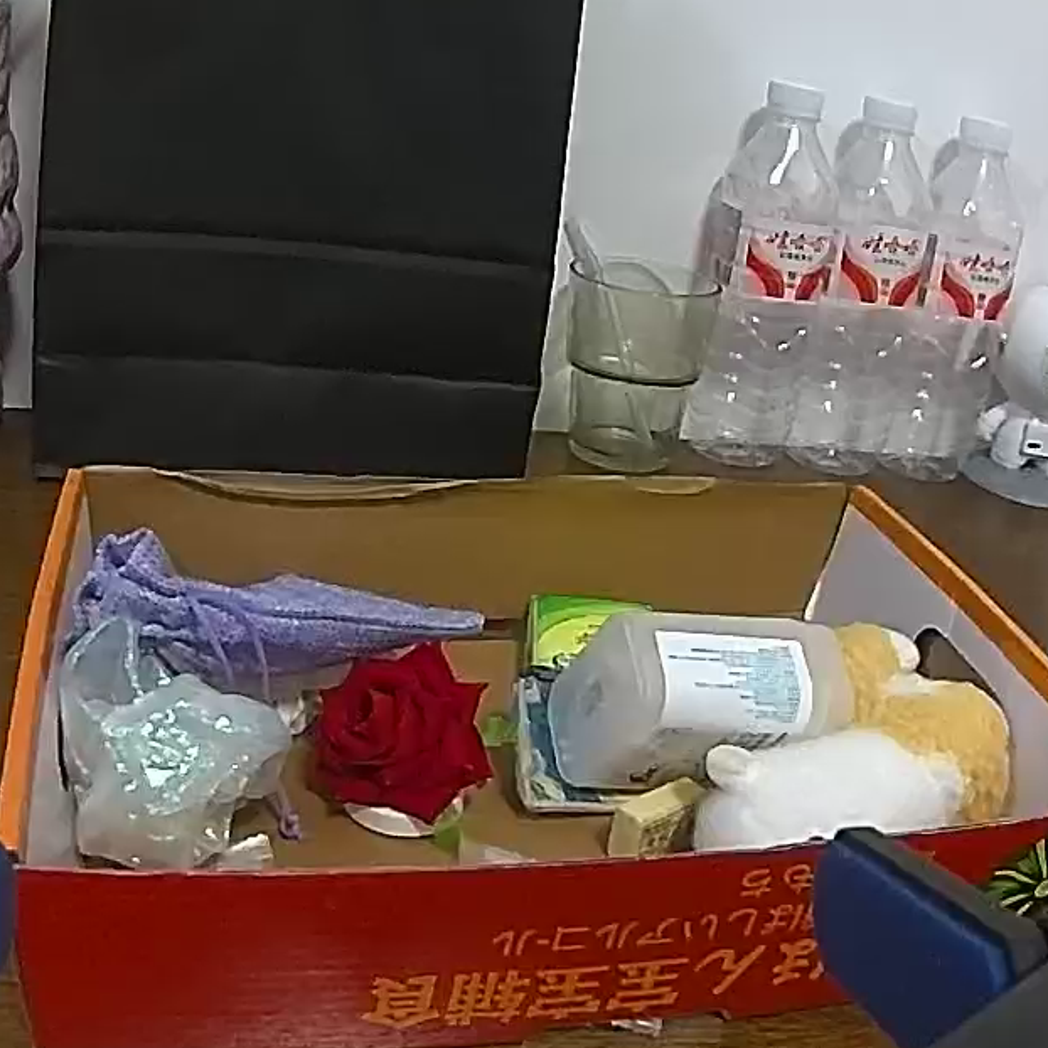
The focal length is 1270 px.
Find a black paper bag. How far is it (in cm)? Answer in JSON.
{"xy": [304, 160], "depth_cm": 58.2}
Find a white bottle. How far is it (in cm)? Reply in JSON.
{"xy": [701, 686], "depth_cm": 37.9}
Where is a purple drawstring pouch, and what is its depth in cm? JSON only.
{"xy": [253, 609], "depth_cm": 38.6}
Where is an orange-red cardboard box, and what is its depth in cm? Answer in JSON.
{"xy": [592, 959], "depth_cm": 30.9}
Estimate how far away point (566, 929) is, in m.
0.302
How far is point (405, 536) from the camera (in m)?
0.501
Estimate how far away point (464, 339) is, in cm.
62.0
